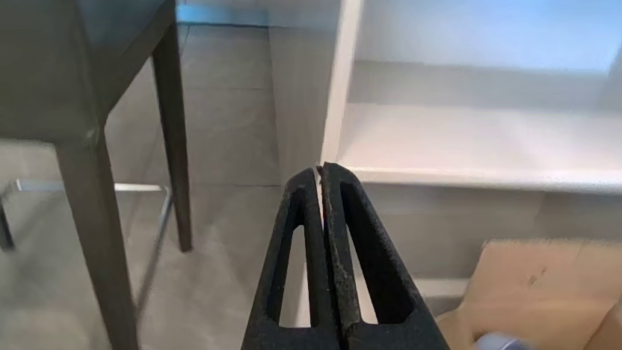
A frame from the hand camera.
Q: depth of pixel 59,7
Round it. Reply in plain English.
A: The z-distance from the camera to pixel 59,7 is 38 centimeters.
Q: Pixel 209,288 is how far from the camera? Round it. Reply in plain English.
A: The distance from the camera to pixel 209,288 is 101 centimeters.
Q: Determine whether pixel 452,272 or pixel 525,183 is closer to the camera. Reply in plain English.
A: Checking pixel 452,272 against pixel 525,183, the one with less depth is pixel 525,183.
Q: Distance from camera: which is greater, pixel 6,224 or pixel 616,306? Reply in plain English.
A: Of pixel 6,224 and pixel 616,306, the more distant from the viewpoint is pixel 6,224.
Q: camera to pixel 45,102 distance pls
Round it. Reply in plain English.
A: The distance between the camera and pixel 45,102 comes out to 42 centimeters.
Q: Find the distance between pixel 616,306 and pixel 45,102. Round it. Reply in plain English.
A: Pixel 616,306 and pixel 45,102 sit about 85 centimeters from each other.
